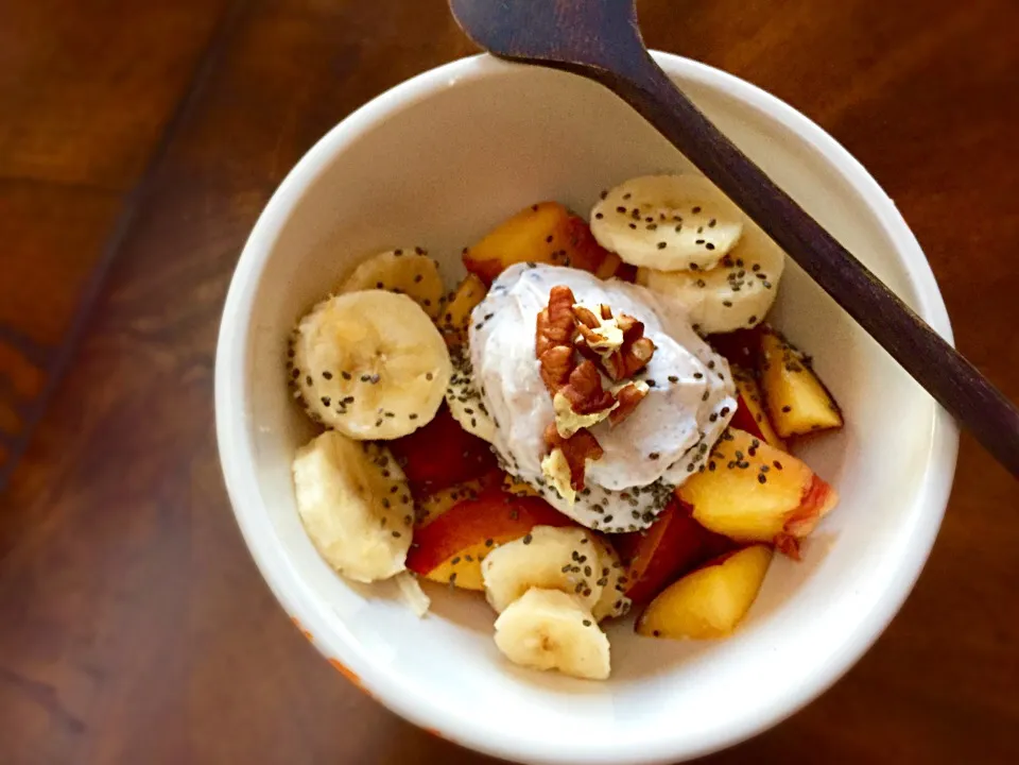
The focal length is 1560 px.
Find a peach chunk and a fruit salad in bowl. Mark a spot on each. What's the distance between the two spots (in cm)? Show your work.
Peach chunk: at (475, 534), depth ≈ 30.1 cm
Fruit salad in bowl: at (566, 423), depth ≈ 28.2 cm
Gap across the image ≈ 2.8 cm
Depth gap = 30.1 - 28.2 = 1.9 cm
Distance = √(gap across the image² + depth gap²) = √(2.8² + 1.9²) = 3.4 cm
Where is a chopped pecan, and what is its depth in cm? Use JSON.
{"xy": [555, 338], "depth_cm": 28.7}
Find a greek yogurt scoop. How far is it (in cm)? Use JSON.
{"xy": [625, 444], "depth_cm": 29.2}
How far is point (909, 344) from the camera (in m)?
0.270
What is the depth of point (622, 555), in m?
0.308
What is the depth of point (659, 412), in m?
0.292
